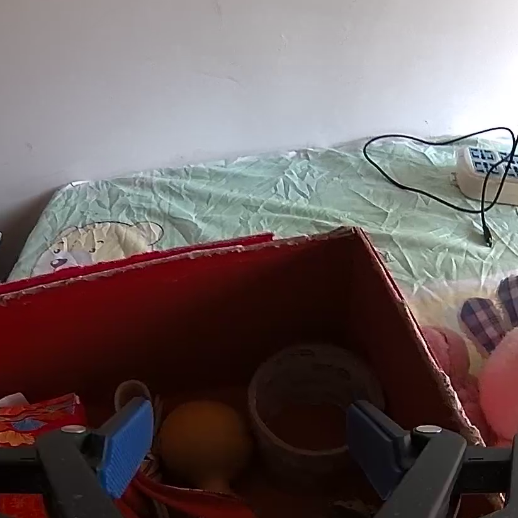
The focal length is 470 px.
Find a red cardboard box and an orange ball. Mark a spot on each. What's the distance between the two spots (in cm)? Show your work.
Red cardboard box: at (187, 322), depth: about 30.4 cm
Orange ball: at (204, 441), depth: about 26.9 cm
Gap in the image plane: about 7.0 cm
Depth gap = 30.4 - 26.9 = 3.5 cm
Distance = sqrt(gap in the image plane^2 + depth gap^2) = sqrt(7.0^2 + 3.5^2) = 7.8 cm
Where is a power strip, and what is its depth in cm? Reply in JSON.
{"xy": [473, 163], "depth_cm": 53.4}
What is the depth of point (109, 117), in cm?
60.4
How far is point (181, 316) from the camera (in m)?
0.300
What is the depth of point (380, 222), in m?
0.509
